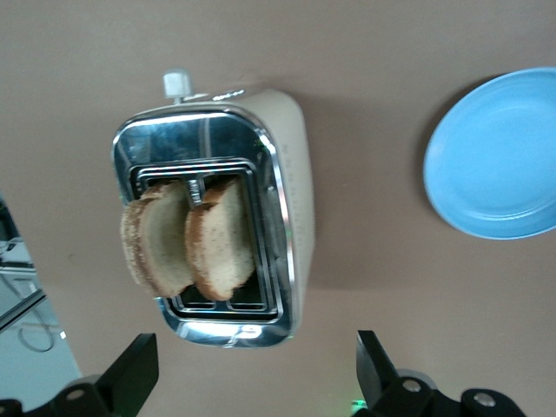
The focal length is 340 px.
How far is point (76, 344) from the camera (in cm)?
68.4
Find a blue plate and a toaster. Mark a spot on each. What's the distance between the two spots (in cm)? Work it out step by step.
Blue plate: pixel (491, 151), depth: about 39.3 cm
Toaster: pixel (244, 134), depth: about 25.6 cm
Difference in the image plane: about 27.6 cm
Depth difference = 39.3 - 25.6 = 13.7 cm
Total distance = sqrt(difference in the image plane^2 + depth difference^2) = sqrt(27.6^2 + 13.7^2) = 30.8 cm
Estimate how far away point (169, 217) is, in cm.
29.3
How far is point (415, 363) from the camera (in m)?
0.552
